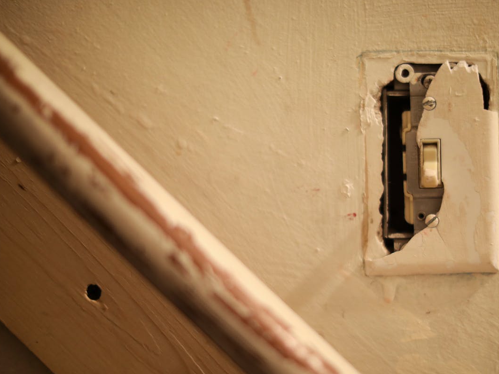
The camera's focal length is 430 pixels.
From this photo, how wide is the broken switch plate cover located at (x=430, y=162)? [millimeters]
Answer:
Around 68 mm, I'd say.
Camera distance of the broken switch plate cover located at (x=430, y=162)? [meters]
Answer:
Close to 0.215 m.
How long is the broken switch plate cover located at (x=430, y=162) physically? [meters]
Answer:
Around 0.114 m, longest side.
